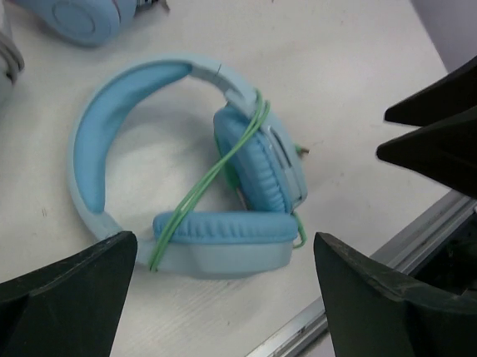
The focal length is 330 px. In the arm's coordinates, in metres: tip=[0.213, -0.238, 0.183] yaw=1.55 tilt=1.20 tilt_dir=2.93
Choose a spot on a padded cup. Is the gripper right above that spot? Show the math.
Padded cup: at (262, 179)
Spot straight below the gripper: (166, 259)
Gap right in the picture ≈ 0.071 m
Gap up in the picture ≈ 0.066 m
Picture right, in the arm's axes = (cos(yaw), sin(yaw)) = (cos(1.55), sin(1.55)) = (0.021, 1.000)
Picture up, in the arm's axes = (-sin(yaw), cos(yaw)) = (-1.000, 0.021)
Move = gap right × picture right + gap up × picture up = 0.071 × (0.021, 1.000) + 0.066 × (-1.000, 0.021) = (-0.065, 0.072) m
New position = tip + move = (0.213, -0.238) + (-0.065, 0.072) = (0.148, -0.166) m
Length of the move = √((-0.065)² + 0.072²) = 0.097 m
Lined up (within 0.02 m)? 0.097 ≥ 0.02, so no
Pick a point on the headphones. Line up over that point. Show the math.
Headphones: at (244, 243)
Spot straight below the gripper: (166, 259)
Gap right in the picture ≈ 0.046 m
Gap up in the picture ≈ 0.010 m
Picture right, in the arm's axes = (cos(yaw), sin(yaw)) = (cos(1.55), sin(1.55)) = (0.021, 1.000)
Picture up, in the arm's axes = (-sin(yaw), cos(yaw)) = (-1.000, 0.021)
Move = gap right × picture right + gap up × picture up = 0.046 × (0.021, 1.000) + 0.010 × (-1.000, 0.021) = (-0.009, 0.046) m
New position = tip + move = (0.213, -0.238) + (-0.009, 0.046) = (0.204, -0.192) m
Length of the move = √((-0.009)² + 0.046²) = 0.047 m
Lined up before moving (within 0.02 m)? 0.047 ≥ 0.02, so no
